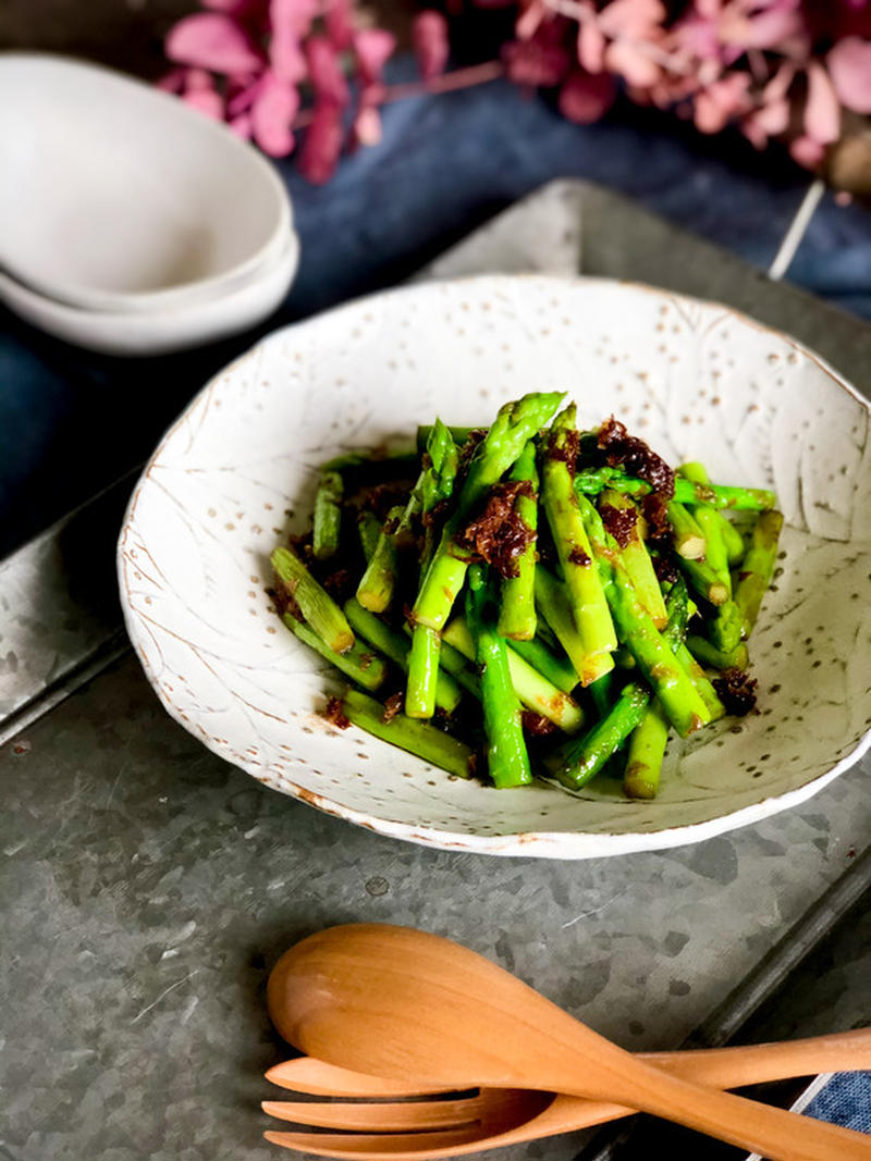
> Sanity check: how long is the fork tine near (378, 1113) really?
53 mm
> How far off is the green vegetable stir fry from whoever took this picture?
471 mm
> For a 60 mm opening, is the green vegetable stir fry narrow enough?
No
